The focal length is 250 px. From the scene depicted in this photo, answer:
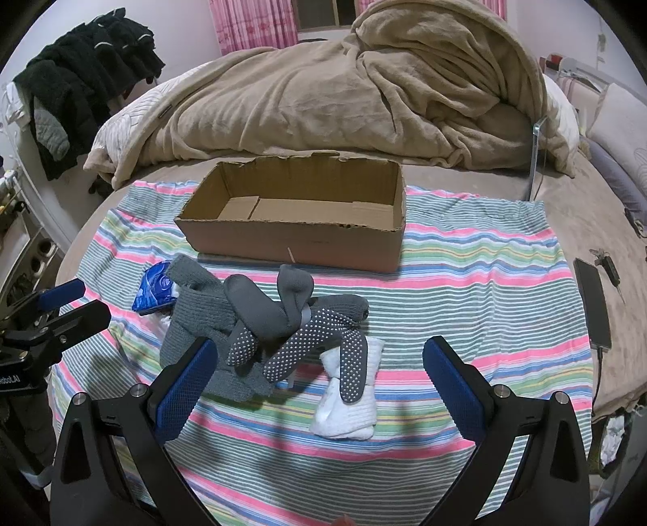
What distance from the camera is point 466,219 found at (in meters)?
0.303

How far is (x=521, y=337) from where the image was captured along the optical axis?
0.193m

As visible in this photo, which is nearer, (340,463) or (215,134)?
(340,463)

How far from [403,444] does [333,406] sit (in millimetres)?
78

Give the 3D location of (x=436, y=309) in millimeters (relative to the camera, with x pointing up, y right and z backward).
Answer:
(-43, 113, -221)

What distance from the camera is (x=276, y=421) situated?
19.7 cm

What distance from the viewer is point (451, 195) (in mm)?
327

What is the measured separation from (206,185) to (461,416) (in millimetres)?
355

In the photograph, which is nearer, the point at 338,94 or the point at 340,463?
the point at 340,463

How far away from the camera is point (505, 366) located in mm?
180

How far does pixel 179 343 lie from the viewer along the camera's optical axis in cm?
18.6

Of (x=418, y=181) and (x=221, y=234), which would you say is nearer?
(x=221, y=234)

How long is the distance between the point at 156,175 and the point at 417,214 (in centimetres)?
64.7

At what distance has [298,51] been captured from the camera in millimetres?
513

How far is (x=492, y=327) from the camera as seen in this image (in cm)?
19.6

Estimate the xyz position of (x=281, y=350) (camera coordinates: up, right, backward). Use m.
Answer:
(-0.061, -0.028, -0.170)

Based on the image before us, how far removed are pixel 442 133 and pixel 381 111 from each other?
0.127 metres

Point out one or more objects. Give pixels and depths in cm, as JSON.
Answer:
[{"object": "striped cloth", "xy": [465, 283], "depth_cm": 22.9}, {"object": "tan blanket", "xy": [344, 97], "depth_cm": 39.7}, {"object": "grey knitted cloth", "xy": [198, 320], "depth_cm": 18.5}, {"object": "grey dotted socks", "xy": [320, 332], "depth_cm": 17.6}, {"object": "white rolled socks", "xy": [348, 409], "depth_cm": 16.7}, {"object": "cardboard box", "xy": [299, 239], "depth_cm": 23.7}]
